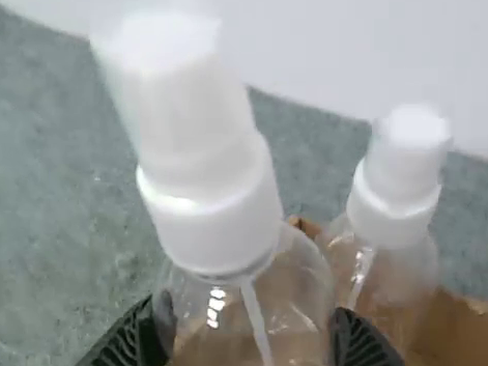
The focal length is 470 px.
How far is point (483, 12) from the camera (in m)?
0.27
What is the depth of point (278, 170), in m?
0.31
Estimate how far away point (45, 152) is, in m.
0.33
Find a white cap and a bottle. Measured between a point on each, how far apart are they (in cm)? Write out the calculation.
White cap: at (395, 192), depth ~ 11.6 cm
Bottle: at (378, 246), depth ~ 13.5 cm
Difference across the image ~ 1.5 cm
Depth difference = 13.5 - 11.6 = 1.9 cm
Total distance = sqrt(difference across the image**2 + depth difference**2) = sqrt(1.5**2 + 1.9**2) = 2.4 cm
